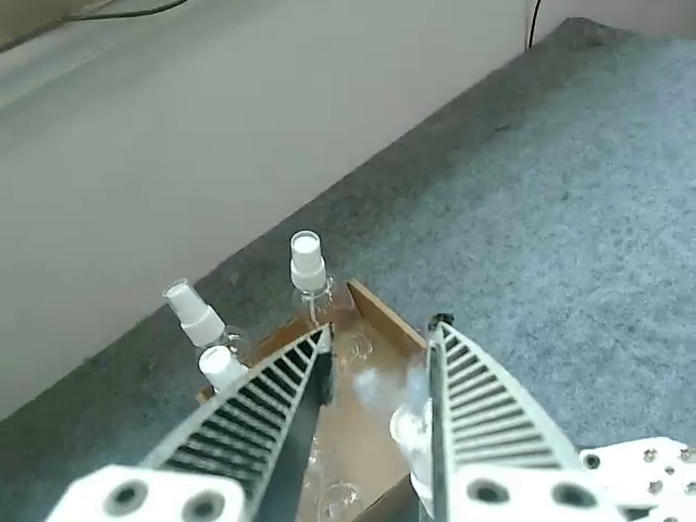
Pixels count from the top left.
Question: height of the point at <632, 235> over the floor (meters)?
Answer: It's 0.000 metres up.

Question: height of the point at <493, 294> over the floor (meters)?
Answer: Its height is 0.000 metres.

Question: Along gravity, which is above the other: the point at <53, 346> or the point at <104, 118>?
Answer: The point at <104, 118> is higher.

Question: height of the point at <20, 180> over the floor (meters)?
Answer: Its height is 0.179 metres.

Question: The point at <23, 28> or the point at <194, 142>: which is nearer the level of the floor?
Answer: It's the point at <194, 142>.

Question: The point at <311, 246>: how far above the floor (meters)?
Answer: It's 0.142 metres up.

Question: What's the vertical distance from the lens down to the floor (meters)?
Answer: The camera is at 0.335 metres.

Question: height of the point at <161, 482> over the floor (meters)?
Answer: It's 0.268 metres up.

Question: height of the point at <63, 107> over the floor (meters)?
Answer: Its height is 0.209 metres.

